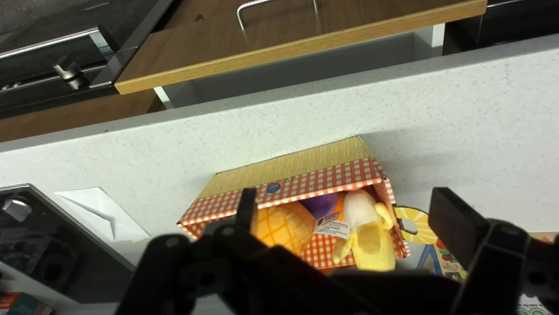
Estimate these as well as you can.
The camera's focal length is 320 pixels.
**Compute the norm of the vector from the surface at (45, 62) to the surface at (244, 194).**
78.9 cm

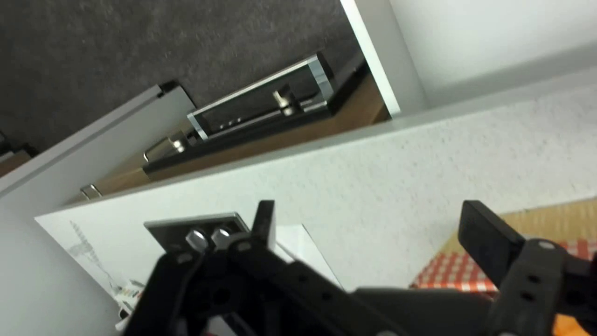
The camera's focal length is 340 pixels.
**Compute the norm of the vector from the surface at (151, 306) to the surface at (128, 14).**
182.7 cm

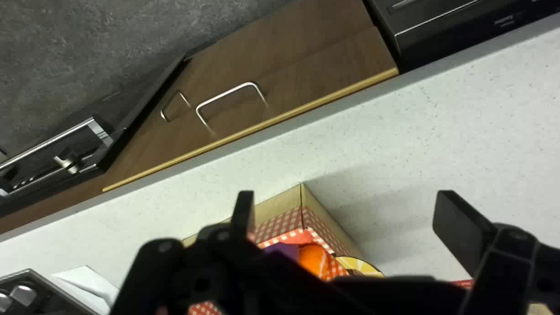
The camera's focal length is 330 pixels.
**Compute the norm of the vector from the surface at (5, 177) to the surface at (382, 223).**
101.1 cm

